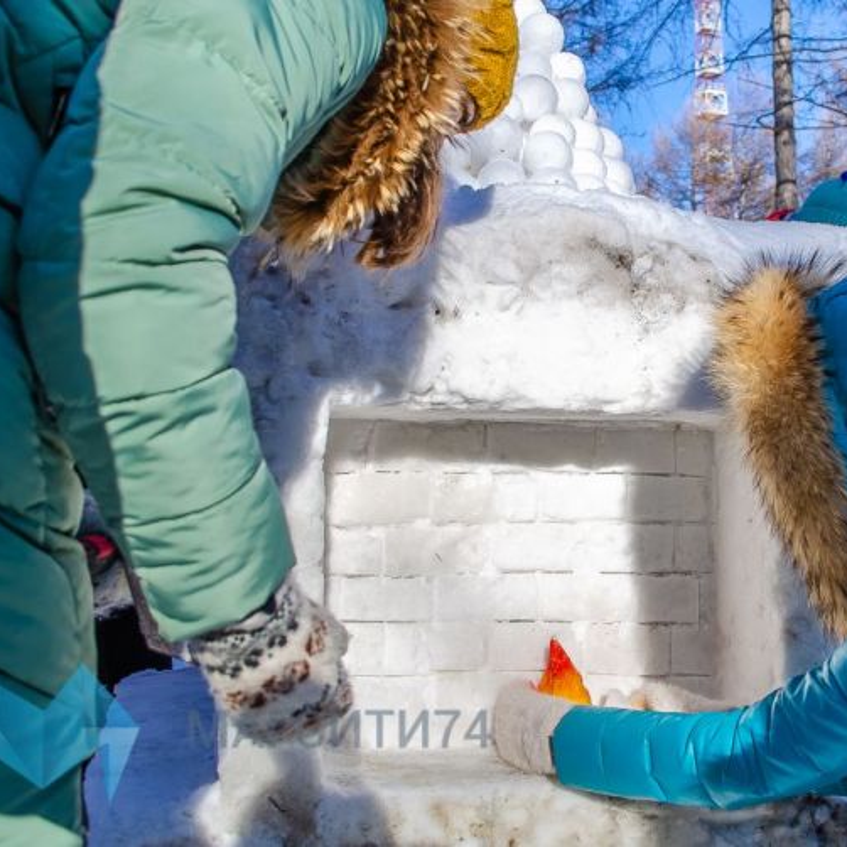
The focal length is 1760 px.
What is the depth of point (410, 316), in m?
2.376
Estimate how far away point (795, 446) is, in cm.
179.9
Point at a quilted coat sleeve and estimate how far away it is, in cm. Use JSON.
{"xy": [812, 712], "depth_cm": 173.7}
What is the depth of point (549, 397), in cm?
244.2
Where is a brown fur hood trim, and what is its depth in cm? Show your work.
Position in the image: (795, 432)
Edges: (755, 274), (846, 635)
Span in pixels = sqrt((846 - 755)**2 + (635 - 274)**2) = 372 px
True span ~ 38.5 cm
Distance = focal length * true span / span in pixels = 1760 * 38.5 / 372 = 182.2 cm
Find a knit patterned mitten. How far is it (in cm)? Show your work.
Position in the image: (279, 668)
Edges: (205, 675), (339, 660)
Span in pixels = sqrt((339 - 205)**2 + (675 - 660)**2) = 135 px
True span ~ 10.6 cm
Distance = focal length * true span / span in pixels = 1760 * 10.6 / 135 = 138.2 cm
